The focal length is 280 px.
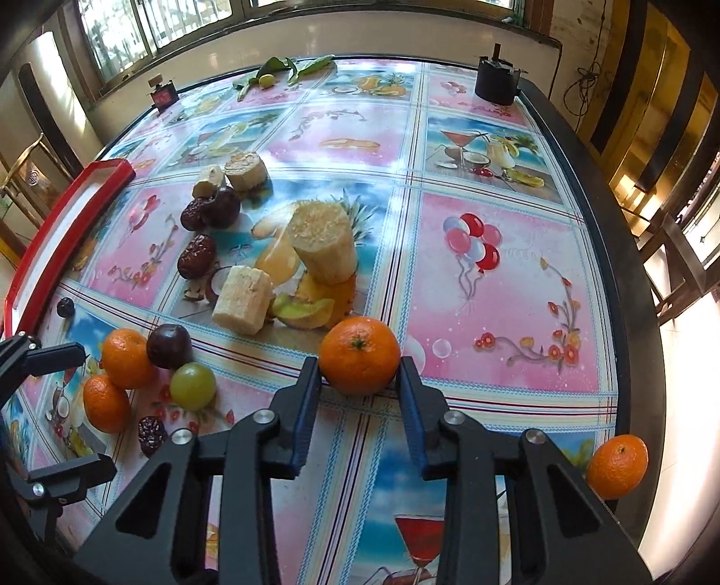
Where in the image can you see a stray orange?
(618, 466)

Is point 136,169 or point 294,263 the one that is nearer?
point 294,263

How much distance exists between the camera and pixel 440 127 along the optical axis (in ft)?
0.719

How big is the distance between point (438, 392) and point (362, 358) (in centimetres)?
3.0

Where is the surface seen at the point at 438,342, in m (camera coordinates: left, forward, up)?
(-0.039, 0.127, -0.022)

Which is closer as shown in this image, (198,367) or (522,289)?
(198,367)

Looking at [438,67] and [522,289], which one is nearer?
[522,289]

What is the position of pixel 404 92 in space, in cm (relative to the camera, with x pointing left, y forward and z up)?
(-5.7, 26.4, 24.6)

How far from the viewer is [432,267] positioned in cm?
14.6

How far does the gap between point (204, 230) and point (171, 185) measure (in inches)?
3.95

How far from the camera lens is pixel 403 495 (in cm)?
9.5

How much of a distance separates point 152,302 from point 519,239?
0.801ft

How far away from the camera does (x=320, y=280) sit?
5.64 inches

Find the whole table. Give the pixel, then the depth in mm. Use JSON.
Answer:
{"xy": [518, 279], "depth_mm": 139}

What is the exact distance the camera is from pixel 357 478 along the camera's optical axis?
3.95 inches

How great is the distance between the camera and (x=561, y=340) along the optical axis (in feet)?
0.393

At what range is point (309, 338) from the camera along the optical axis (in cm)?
13.2

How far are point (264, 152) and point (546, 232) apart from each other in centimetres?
23.6

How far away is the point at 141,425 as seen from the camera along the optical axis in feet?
0.339
